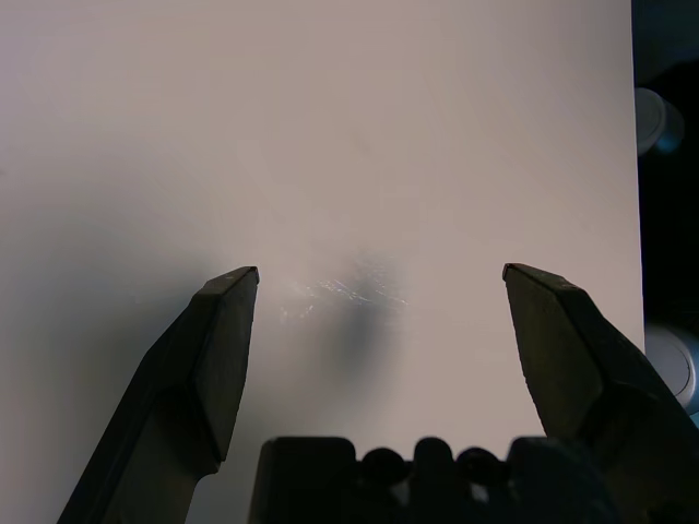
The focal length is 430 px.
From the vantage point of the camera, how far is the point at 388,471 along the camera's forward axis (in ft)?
0.204

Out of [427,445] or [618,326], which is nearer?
[427,445]

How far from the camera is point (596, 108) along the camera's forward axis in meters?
0.227

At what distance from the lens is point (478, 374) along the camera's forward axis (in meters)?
0.172

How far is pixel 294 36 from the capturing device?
0.601ft

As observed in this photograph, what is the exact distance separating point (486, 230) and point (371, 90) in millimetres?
79

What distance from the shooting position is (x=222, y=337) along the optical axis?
0.092 m

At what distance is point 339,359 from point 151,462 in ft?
0.299

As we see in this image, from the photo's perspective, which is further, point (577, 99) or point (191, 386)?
point (577, 99)

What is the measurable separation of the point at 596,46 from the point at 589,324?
0.222m

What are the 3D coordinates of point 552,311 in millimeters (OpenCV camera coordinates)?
(45, 10, 95)

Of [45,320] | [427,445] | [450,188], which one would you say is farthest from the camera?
[450,188]

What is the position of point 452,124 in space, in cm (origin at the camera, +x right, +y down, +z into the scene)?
(4.7, -6.4, 19.7)

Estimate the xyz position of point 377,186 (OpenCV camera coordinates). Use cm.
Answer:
(1.2, -3.2, 17.8)

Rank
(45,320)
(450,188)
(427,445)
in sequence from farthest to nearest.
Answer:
(450,188) → (45,320) → (427,445)

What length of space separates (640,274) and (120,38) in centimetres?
25.1

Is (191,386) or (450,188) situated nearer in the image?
(191,386)

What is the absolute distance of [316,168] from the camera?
172 millimetres

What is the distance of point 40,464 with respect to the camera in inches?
4.87

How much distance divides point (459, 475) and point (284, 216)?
0.120 meters

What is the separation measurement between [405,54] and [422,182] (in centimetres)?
6.4

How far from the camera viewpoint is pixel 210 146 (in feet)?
0.528

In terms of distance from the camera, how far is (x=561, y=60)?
8.97 inches
